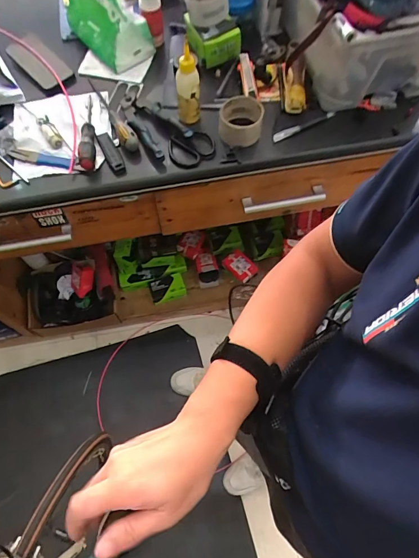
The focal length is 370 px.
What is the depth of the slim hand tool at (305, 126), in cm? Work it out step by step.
Edge pixels: (272, 139), (334, 112)
True size across the line of sight ≈ 13.4 cm
Apparent size = √((334 − 272)² + (139 − 112)²) = 68 px
Depth = focal length × true size / apparent size = 370 × 13.4 / 68 = 72.9 cm
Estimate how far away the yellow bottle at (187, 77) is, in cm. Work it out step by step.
Edge pixels: (186, 41), (191, 125)
True size across the line of sight ≈ 15.3 cm
Apparent size = √((191 − 186)² + (125 − 41)²) = 84 px
Depth = focal length × true size / apparent size = 370 × 15.3 / 84 = 67.4 cm
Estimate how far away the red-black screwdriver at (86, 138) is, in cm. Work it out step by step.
Edge pixels: (89, 95), (88, 172)
True size across the line of sight ≈ 14.6 cm
Apparent size = √((89 − 88)² + (172 − 95)²) = 77 px
Depth = focal length × true size / apparent size = 370 × 14.6 / 77 = 70.2 cm
